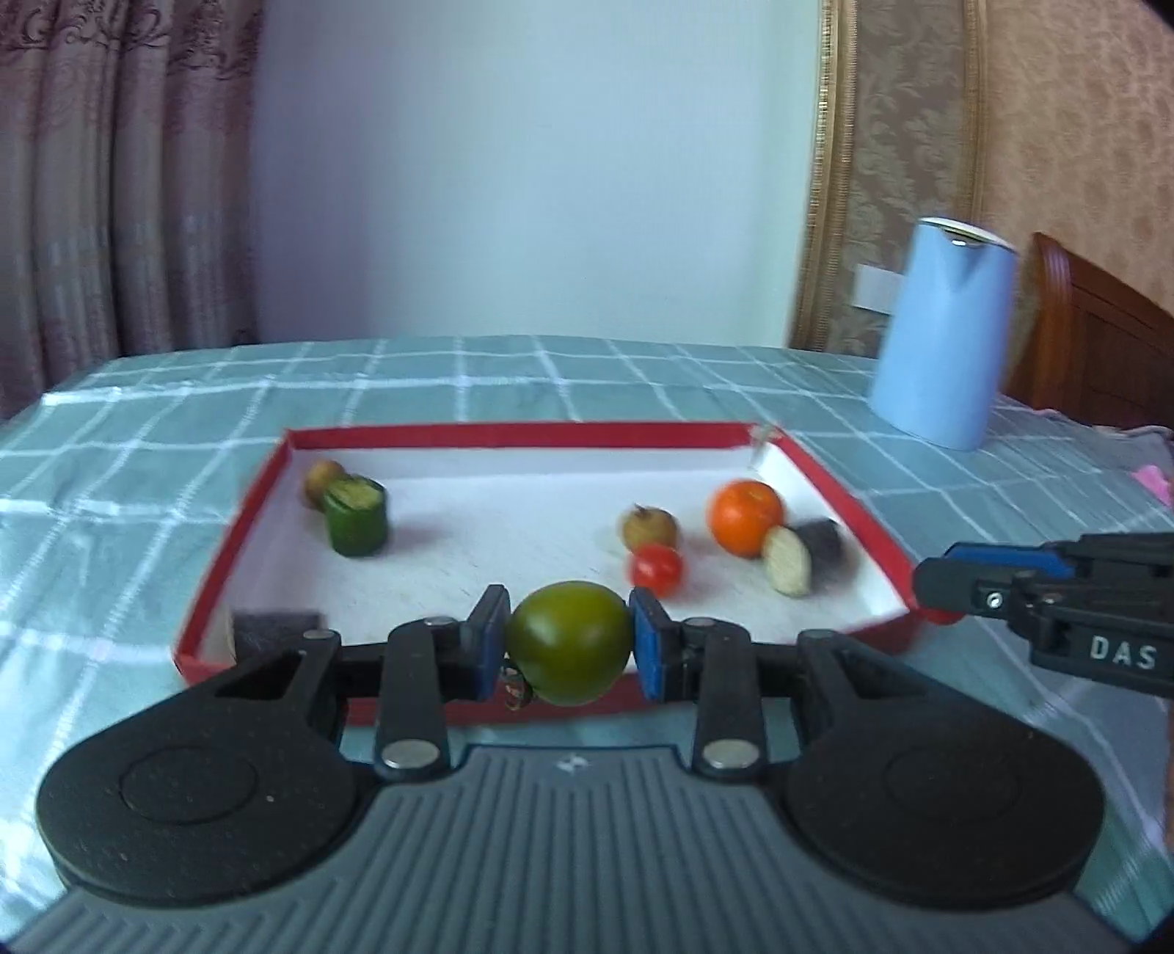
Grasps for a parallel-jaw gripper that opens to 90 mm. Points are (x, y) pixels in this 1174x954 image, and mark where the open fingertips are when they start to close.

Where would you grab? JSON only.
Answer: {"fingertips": [[309, 538], [411, 524]]}

